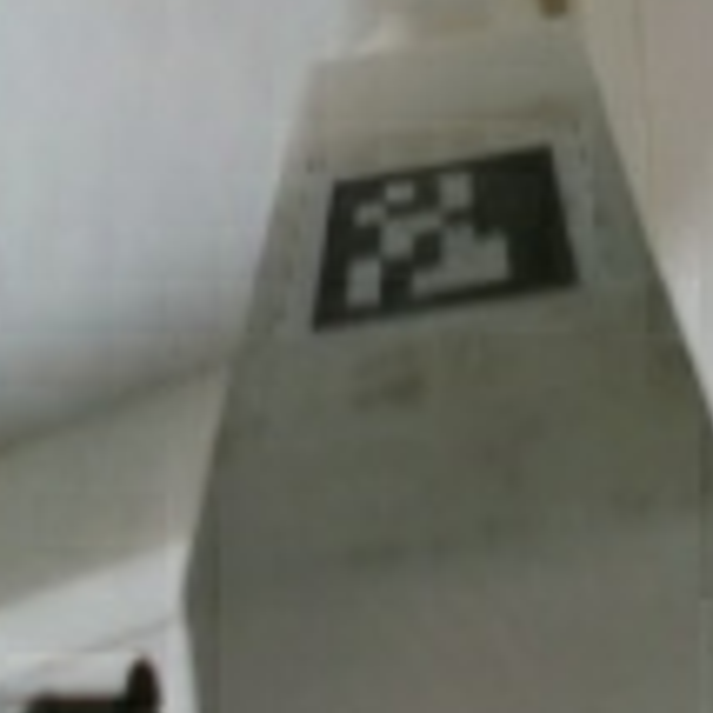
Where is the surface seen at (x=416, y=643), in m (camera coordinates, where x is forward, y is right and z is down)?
(0.064, 0.004, 0.010)

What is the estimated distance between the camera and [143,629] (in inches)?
6.09

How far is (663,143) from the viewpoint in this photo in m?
0.131

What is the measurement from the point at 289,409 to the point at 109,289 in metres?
0.099

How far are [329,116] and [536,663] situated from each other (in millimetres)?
52

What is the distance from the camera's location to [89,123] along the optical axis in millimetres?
160

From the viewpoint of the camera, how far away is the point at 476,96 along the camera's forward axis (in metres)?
0.106

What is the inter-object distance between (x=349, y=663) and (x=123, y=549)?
95mm

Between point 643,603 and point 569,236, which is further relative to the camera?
point 569,236

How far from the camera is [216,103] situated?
0.158 m

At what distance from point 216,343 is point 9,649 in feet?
0.126

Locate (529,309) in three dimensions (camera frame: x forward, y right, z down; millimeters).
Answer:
(78, 13, -2)

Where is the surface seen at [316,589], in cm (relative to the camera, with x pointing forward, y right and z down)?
(6.3, -0.2, 0.8)

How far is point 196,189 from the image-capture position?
0.532 feet

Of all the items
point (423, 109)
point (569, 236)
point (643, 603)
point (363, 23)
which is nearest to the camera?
point (643, 603)

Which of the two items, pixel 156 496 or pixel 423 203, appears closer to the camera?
pixel 423 203

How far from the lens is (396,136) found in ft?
0.336

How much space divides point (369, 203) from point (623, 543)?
38 millimetres

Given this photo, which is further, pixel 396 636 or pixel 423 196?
pixel 423 196

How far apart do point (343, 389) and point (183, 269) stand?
95mm

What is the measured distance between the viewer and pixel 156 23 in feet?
0.509

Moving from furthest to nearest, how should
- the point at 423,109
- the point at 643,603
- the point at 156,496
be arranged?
the point at 156,496 → the point at 423,109 → the point at 643,603

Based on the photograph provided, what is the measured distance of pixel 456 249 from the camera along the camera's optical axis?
0.085 m
